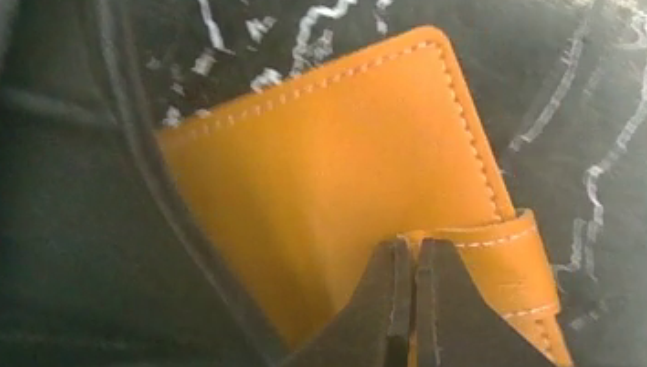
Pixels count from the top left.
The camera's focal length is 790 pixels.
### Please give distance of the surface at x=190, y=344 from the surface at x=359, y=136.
52 millimetres or so.

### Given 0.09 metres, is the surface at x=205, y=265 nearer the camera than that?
No.

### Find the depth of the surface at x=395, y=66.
About 154 millimetres from the camera.

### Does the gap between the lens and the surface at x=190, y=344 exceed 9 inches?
No.

